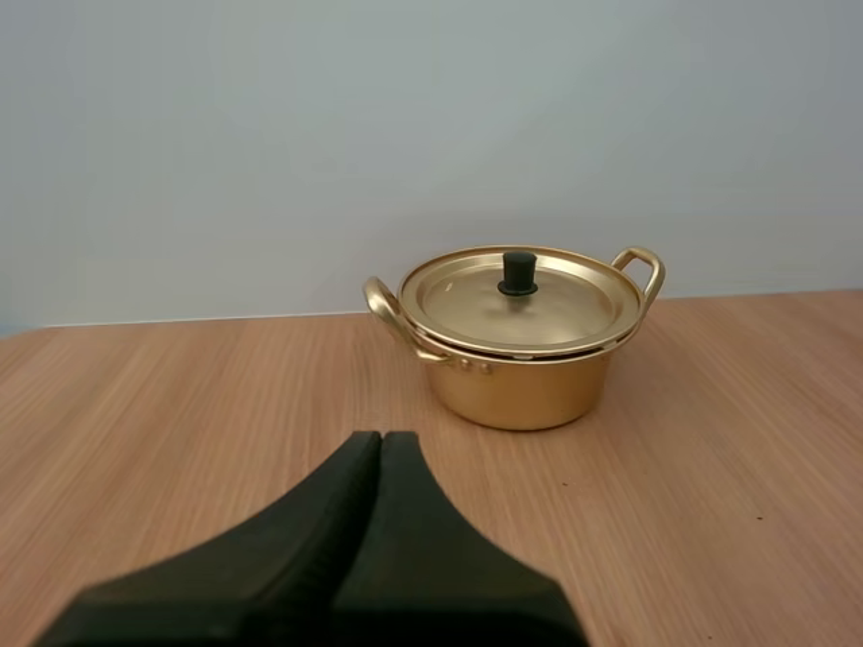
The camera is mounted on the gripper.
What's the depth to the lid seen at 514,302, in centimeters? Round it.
35 cm.
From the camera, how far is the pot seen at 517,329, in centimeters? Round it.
33 cm.
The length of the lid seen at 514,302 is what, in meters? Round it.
0.16 m.
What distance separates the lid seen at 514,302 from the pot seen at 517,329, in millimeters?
32 mm.
